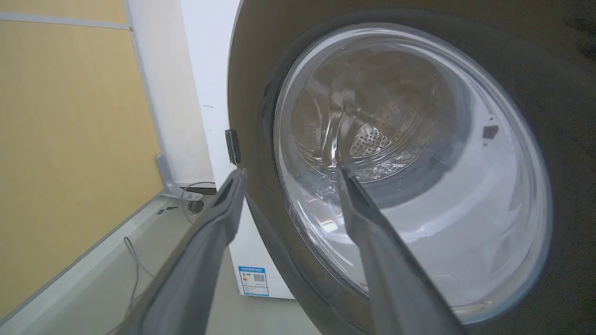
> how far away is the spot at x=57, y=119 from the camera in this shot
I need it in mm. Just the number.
644
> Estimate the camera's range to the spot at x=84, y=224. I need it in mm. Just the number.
731
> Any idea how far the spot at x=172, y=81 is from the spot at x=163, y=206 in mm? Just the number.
589
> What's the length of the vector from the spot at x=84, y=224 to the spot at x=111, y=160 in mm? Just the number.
234
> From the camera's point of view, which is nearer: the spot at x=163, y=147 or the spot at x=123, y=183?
spot at x=123, y=183
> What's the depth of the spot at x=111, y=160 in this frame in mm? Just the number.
822
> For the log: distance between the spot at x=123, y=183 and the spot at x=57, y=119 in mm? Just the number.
312
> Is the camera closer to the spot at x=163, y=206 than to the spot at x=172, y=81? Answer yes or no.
No.
